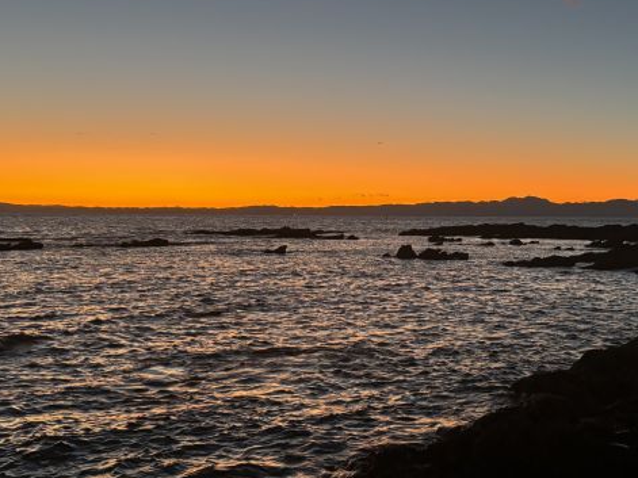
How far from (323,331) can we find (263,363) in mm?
5967

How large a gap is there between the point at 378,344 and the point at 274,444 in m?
10.3

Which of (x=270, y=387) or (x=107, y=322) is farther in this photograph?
(x=107, y=322)

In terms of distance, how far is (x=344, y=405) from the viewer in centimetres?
1506

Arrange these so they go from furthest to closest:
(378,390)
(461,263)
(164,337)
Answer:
(461,263) → (164,337) → (378,390)

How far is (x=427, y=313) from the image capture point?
29718mm

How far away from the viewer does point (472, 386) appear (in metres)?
16.5

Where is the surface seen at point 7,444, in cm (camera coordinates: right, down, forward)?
(-617, 412, 1267)

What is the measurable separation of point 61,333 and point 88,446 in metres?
13.4

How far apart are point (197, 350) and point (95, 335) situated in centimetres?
517

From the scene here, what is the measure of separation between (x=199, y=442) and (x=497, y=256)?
6580 cm

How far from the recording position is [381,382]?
17.1 meters

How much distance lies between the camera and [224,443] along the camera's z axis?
12.6 m

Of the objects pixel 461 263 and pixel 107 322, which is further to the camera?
pixel 461 263

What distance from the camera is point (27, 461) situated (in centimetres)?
1185

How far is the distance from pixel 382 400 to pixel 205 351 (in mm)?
8307

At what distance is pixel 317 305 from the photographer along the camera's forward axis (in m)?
33.4

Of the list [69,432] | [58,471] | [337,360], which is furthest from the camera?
[337,360]

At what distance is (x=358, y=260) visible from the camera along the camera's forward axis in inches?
2769

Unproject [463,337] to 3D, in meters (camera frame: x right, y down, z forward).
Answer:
(5.44, 3.73, 23.18)

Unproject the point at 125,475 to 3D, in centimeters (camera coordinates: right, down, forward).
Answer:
(-340, 420, 1114)

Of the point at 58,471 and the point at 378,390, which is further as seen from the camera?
the point at 378,390

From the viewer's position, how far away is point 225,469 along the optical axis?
11313 mm
